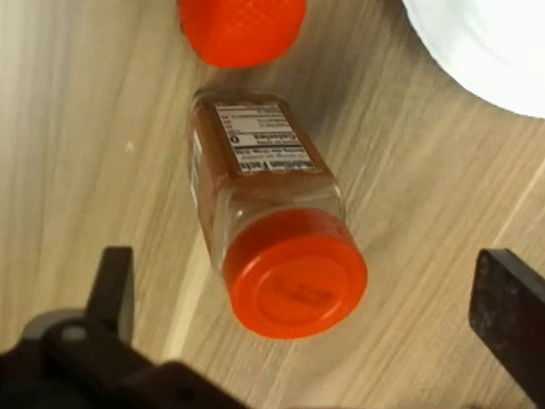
Question: What depth would a depth sensor at the camera report for the red-capped spice jar seen at <295, 274>? Tell me briefly.
Answer: 0.195 m, roughly.

Question: Could you estimate how far point <265, 152> is from the camera? Tell me briefly.
Answer: The depth is 0.228 m.

Question: Of the two, point <492, 319> and point <157, 304>, which is closest to the camera? Tell me briefly.
Answer: It's point <492, 319>.

Question: Please tell me the depth of point <504, 237> as seen from the camera. Tell me briefly.
Answer: It's about 0.368 m away.

Question: Is it the case that point <444, 45> lies farther from the camera than point <423, 404>? Answer yes or no.
Answer: No

Question: How far into the scene is point <394, 297>, counting from the camera? Tell me briefly.
Answer: Close to 0.374 m.

